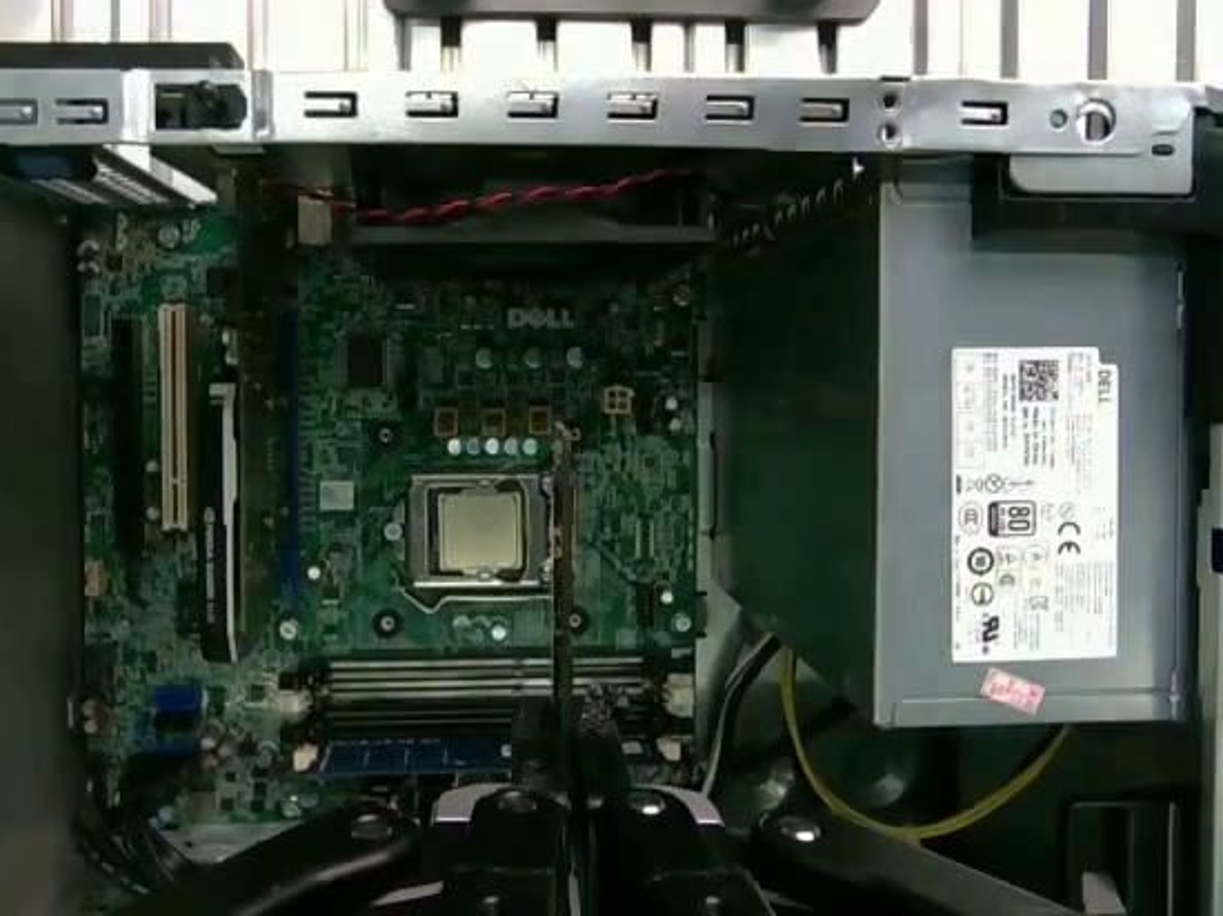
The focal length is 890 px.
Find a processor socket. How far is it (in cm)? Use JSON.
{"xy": [479, 528], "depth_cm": 34.7}
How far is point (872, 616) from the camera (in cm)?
21.8
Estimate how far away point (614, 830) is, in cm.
11.2
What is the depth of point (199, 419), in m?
0.281
